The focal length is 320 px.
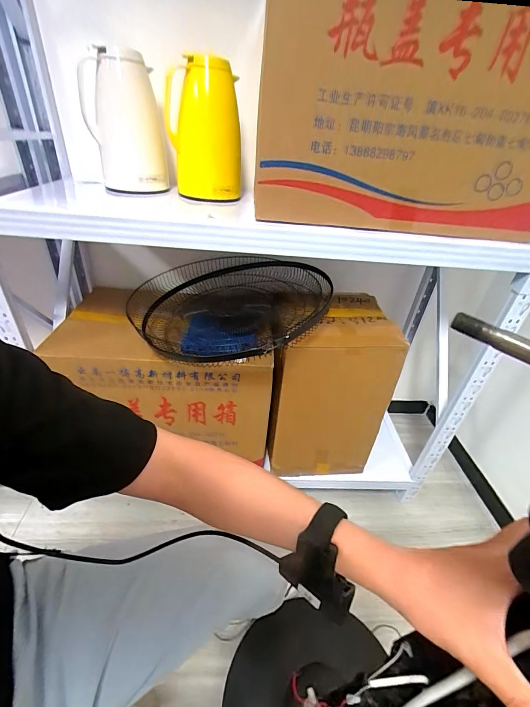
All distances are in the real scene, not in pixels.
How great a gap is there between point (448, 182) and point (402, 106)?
0.163m

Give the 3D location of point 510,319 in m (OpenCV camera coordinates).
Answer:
(0.557, -0.076, 0.734)

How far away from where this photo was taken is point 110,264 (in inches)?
43.90

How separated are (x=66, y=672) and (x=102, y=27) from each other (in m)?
1.201

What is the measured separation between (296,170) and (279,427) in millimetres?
679

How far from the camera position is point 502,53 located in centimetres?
49.7

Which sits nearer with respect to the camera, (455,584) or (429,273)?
(455,584)

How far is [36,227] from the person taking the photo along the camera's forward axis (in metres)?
0.619

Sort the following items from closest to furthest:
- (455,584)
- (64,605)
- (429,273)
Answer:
(455,584)
(64,605)
(429,273)

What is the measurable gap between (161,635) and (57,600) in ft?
0.469

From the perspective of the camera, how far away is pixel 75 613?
1.322 ft

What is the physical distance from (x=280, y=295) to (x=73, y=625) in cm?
81.9

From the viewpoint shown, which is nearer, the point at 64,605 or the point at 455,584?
the point at 455,584

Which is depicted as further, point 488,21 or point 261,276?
point 261,276

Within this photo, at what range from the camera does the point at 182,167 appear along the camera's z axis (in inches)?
40.96

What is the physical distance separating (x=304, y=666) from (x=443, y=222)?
1053 mm

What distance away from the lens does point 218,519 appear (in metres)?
0.329

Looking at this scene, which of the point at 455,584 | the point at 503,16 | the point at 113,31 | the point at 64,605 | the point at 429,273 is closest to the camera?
the point at 455,584

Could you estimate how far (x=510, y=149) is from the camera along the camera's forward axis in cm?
56.2

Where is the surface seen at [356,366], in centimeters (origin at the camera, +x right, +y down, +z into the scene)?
(23.6, 3.4, 83.3)

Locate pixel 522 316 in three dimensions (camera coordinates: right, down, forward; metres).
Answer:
(0.584, -0.083, 0.736)

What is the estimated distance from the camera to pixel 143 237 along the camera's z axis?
2.037ft

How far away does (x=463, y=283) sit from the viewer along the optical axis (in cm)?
111.4
